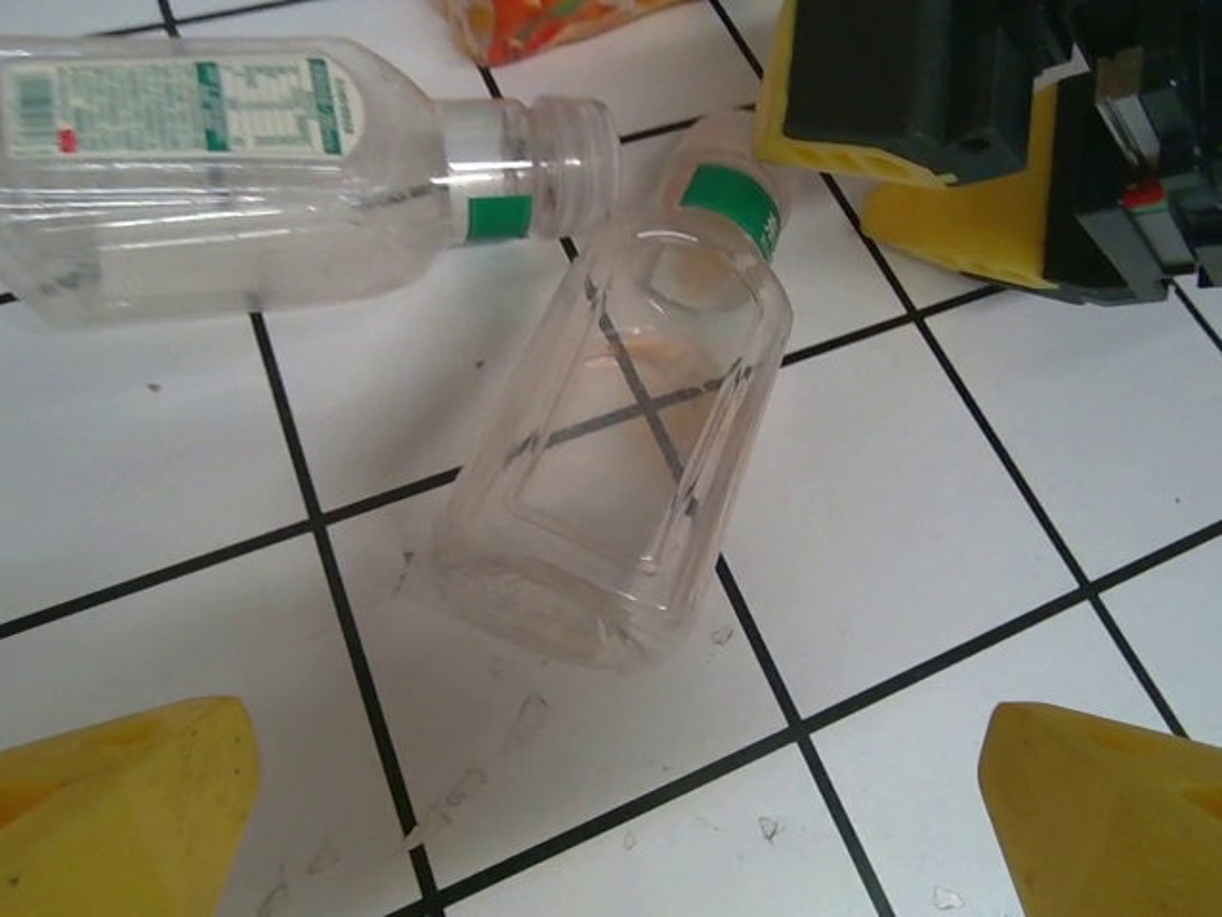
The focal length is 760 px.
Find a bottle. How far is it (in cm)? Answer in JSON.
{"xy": [188, 176], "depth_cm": 17.8}
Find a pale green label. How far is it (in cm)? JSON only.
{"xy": [294, 106], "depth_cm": 18.5}
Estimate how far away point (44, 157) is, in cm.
17.1
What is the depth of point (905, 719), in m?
0.202
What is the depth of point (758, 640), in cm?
20.6
